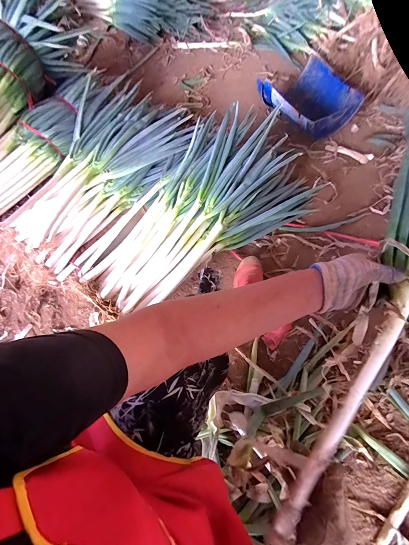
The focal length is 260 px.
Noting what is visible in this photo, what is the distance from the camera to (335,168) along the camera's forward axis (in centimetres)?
113.9

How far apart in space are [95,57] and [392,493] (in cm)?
267.1

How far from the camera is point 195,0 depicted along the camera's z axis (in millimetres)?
1875

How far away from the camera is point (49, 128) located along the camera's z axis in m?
1.10

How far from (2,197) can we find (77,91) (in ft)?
1.93

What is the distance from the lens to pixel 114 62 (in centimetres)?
177.1

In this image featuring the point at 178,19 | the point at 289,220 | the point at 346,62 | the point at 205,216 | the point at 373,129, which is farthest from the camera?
the point at 178,19

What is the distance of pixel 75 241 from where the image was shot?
3.231ft

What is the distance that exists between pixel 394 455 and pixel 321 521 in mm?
503

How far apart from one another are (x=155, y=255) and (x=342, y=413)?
635 mm

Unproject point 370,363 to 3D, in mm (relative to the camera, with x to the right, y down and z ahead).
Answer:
(228, 125, 358)

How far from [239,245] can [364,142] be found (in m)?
0.89

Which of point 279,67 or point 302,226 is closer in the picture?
point 302,226

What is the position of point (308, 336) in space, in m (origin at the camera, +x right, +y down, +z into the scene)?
(0.316, 0.194, 0.790)

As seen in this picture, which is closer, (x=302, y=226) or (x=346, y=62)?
(x=302, y=226)

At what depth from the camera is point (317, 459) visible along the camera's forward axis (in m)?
0.35

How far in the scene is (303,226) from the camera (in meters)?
0.98

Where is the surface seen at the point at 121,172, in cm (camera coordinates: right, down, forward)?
(-32.6, -39.4, 101.8)

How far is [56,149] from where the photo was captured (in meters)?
1.11

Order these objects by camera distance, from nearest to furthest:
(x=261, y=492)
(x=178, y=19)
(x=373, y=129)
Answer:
1. (x=261, y=492)
2. (x=373, y=129)
3. (x=178, y=19)

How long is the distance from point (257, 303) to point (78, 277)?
64.6cm

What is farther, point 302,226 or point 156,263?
point 302,226

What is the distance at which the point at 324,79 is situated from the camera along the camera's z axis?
127.2cm
